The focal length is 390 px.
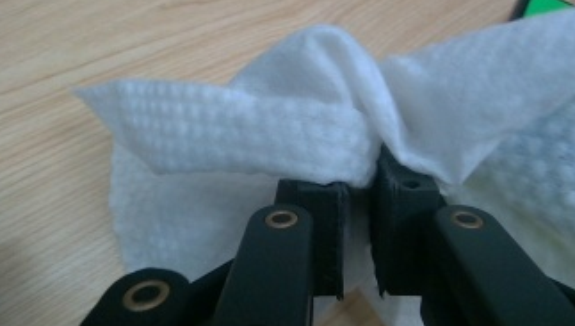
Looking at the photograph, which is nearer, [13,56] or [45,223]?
[45,223]

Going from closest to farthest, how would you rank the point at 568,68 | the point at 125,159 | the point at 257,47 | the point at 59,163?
the point at 568,68, the point at 125,159, the point at 59,163, the point at 257,47

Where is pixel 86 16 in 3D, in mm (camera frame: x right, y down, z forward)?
(-81, -59, 159)

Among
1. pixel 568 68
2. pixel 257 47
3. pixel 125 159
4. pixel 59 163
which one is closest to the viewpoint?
pixel 568 68

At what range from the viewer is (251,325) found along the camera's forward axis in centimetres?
4.7

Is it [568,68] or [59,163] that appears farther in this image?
[59,163]

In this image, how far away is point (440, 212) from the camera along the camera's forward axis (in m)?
0.067

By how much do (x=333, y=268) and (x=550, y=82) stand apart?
4.9cm

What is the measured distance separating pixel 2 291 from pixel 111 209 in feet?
0.112

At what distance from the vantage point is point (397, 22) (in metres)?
0.163

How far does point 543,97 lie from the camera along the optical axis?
59mm

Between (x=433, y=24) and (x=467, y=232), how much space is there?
0.130 m

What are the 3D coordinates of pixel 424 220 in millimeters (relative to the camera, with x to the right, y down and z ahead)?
(25, 10, 70)

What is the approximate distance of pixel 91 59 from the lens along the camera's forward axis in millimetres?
150

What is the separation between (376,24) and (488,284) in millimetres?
136

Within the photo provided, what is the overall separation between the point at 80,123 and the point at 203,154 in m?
0.086

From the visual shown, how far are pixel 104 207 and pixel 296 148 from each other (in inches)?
3.28

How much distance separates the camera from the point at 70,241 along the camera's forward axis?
0.121 m

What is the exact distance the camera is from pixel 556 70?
0.187ft

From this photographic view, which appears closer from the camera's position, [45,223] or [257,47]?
[45,223]

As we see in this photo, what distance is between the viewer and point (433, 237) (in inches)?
2.58

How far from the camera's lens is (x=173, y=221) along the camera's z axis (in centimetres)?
9.9

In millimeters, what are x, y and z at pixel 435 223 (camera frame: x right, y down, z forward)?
(25, 10, 65)
